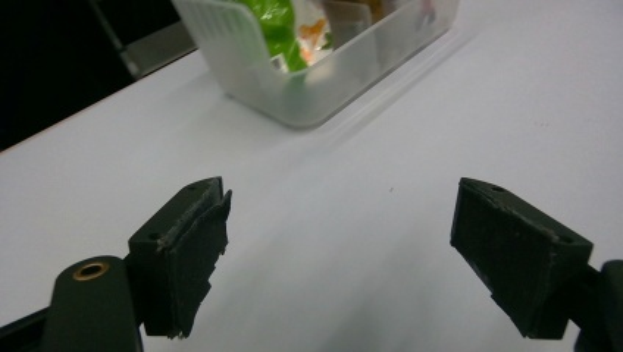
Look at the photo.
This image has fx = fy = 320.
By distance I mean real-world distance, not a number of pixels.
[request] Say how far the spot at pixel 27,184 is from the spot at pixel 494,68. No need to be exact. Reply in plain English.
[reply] The vector from the spot at pixel 27,184 to the spot at pixel 494,68 has a length of 394 millimeters.
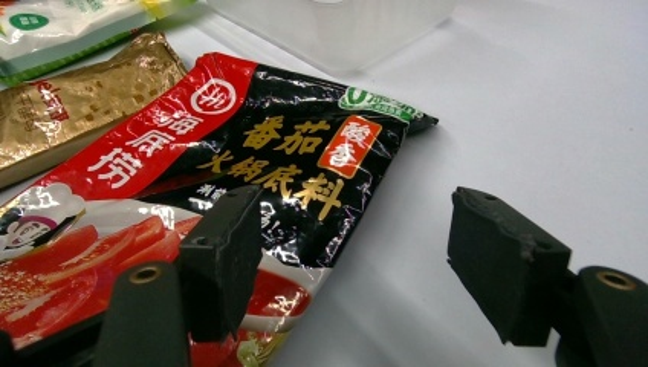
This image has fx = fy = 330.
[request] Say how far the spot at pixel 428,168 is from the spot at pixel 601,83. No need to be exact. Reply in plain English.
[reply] The vector from the spot at pixel 428,168 to the spot at pixel 601,83 has a length of 128 millimeters.
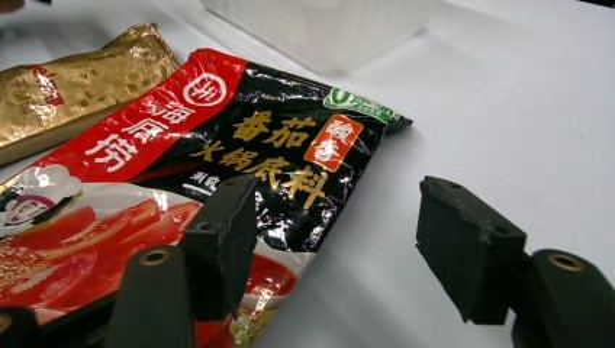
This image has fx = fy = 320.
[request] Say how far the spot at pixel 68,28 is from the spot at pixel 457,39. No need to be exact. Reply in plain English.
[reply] The vector from the spot at pixel 68,28 to the spot at pixel 457,39 has a length of 386 millimeters.
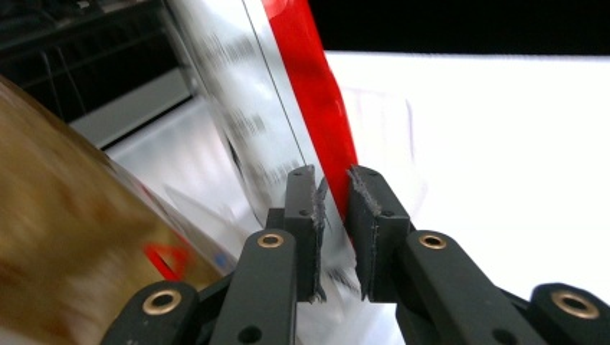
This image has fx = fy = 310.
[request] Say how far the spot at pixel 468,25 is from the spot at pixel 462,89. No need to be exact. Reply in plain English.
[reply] The vector from the spot at pixel 468,25 to the spot at pixel 462,89 has a length of 955 millimeters.
